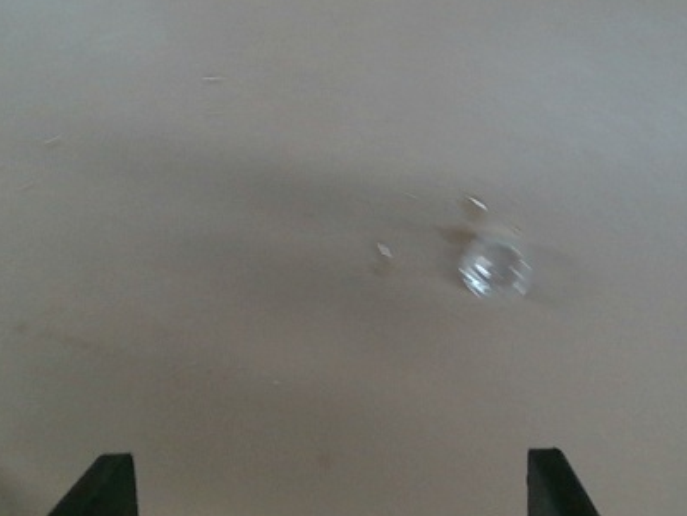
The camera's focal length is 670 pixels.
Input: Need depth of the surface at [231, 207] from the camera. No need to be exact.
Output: About 63 centimetres.
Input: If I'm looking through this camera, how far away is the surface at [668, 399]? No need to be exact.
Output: About 57 centimetres.
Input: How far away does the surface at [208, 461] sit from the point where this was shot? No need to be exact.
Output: About 69 centimetres.
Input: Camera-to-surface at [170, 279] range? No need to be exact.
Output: About 66 centimetres.
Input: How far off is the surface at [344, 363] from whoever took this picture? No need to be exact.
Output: About 63 centimetres.
